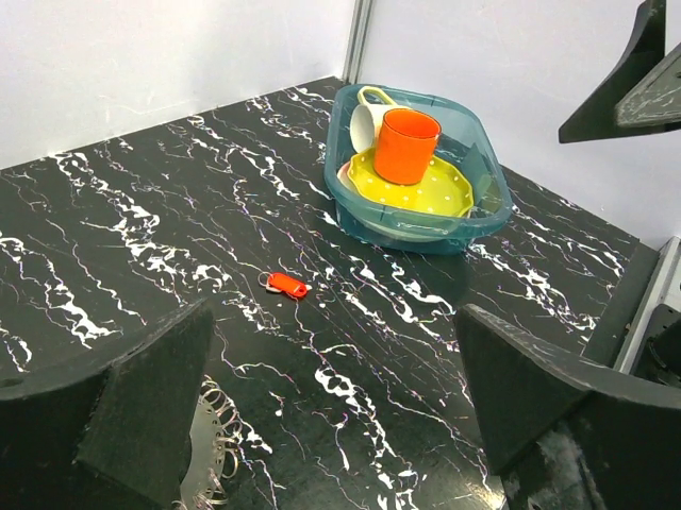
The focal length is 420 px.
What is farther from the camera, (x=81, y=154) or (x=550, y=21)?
(x=550, y=21)

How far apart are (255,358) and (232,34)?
1.854 feet

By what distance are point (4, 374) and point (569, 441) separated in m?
0.454

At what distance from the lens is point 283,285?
0.483 metres

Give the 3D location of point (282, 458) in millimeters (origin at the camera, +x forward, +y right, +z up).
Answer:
(355, -51, -172)

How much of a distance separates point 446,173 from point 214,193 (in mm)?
365

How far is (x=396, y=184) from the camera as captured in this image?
2.082ft

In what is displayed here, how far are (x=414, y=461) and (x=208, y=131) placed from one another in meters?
0.589

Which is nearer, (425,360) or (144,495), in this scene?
(144,495)

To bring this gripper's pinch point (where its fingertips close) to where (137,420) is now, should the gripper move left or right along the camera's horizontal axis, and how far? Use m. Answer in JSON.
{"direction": "left", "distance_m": 0.045}

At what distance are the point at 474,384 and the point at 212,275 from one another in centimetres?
40.3

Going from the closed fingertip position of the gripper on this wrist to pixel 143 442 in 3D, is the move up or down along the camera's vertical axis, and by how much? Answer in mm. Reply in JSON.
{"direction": "down", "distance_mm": 24}

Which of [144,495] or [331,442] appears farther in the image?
[331,442]

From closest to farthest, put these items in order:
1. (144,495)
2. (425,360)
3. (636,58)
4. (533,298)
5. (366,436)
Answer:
(144,495) < (636,58) < (366,436) < (425,360) < (533,298)

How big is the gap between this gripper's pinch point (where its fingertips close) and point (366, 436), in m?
0.273

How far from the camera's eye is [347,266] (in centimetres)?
52.9

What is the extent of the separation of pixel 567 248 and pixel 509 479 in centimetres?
61.8

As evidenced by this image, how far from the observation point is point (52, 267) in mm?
453

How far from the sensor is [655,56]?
1.009ft

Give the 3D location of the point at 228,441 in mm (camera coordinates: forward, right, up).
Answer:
(356, -98, -158)

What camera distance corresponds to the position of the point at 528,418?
0.088 m

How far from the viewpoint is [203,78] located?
0.705 m

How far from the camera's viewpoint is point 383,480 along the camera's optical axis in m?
0.355

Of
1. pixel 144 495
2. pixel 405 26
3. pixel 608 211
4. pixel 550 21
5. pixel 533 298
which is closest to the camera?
pixel 144 495

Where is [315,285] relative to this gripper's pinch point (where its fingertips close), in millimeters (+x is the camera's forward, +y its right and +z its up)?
(348, -30, -12)

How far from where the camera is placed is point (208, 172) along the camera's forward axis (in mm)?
618

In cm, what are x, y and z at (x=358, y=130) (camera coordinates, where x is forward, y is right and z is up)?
(71.9, 2.8, 22.4)
